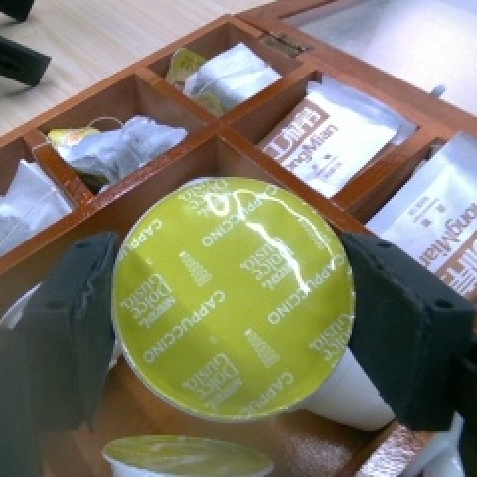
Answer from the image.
**gripper aperture needed for the yellow-green foil lid at (233, 293)?
1) 47 mm 2) 89 mm**
1)

**Tell me the distance from the viewpoint to the packet at (476, 217).
1) 16 mm 2) 73 mm 3) 34 mm 4) 159 mm**
4)

**Which would the camera see as farther away: the yellow-green foil lid at (233, 293) or the wooden box at (315, 448)?
1) the wooden box 2) the yellow-green foil lid**
1)

